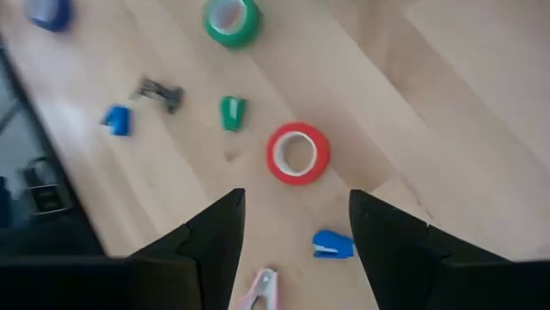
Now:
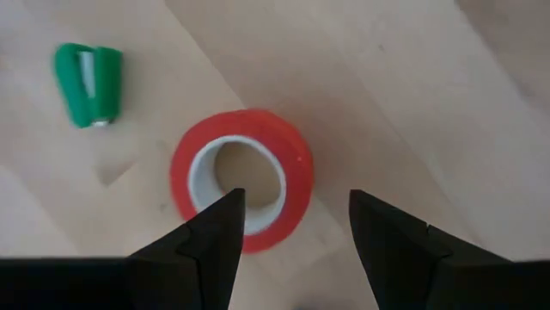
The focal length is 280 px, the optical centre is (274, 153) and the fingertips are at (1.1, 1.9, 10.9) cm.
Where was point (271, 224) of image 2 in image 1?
[307, 172]
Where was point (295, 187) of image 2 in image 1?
[319, 155]
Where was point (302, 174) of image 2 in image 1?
[325, 152]
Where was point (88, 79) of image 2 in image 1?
[233, 110]
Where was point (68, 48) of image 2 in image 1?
[228, 97]
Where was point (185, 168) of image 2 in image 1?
[273, 147]
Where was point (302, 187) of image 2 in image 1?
[324, 158]
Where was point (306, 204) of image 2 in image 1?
[325, 166]
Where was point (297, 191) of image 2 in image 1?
[321, 159]
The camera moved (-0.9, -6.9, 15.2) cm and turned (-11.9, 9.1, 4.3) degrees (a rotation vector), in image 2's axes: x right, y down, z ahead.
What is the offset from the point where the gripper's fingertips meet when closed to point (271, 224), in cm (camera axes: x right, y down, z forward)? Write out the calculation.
Match in image 1: (307, 172)
Lens distortion: small
With the camera's turn undone = (307, 172) rotated by (11.9, -9.1, -4.3) degrees = (261, 113)
Parallax in y = 113 - 224 = -111 px
Pixels from centre = 113 - 153 = -40 px
Depth = (focal length * move down - pixels from centre * move ahead) / parallax = (280 * (-6.9) - (-40) * 15.2) / (-111) = (-1932 - (-608)) / (-111) = -1324 / (-111) = 11.9 cm
Right of the camera = (x - centre x) * depth / focal length = (271 - 274) * 11.9 / 280 = -0.1 cm
Down from the camera = (y - centre y) * depth / focal length = (224 - 153) * 11.9 / 280 = 3.0 cm
From the fingertips = (right, down, depth) - fingertips = (-0.1, 3.0, 11.9) - (1.1, 1.9, 10.9) = (-1.2, 1.1, 1.0) cm
Would the fingertips close on that exact spot? maybe
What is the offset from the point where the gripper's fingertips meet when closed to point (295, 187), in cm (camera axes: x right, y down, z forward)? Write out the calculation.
Match in image 1: (319, 155)
Lens distortion: small
With the camera's turn undone = (319, 155) rotated by (11.9, -9.1, -4.3) degrees = (272, 95)
Parallax in y = 95 - 187 = -92 px
Pixels from centre = 95 - 153 = -58 px
Depth = (focal length * move down - pixels from centre * move ahead) / parallax = (280 * (-6.9) - (-58) * 15.2) / (-92) = (-1932 - (-881.6)) / (-92) = -1050.4 / (-92) = 11.4 cm
Right of the camera = (x - centre x) * depth / focal length = (295 - 274) * 11.4 / 280 = 0.9 cm
Down from the camera = (y - centre y) * depth / focal length = (187 - 153) * 11.4 / 280 = 1.4 cm
From the fingertips = (right, down, depth) - fingertips = (0.9, 1.4, 11.4) - (1.1, 1.9, 10.9) = (-0.2, -0.5, 0.5) cm
Would the fingertips close on that exact spot? maybe
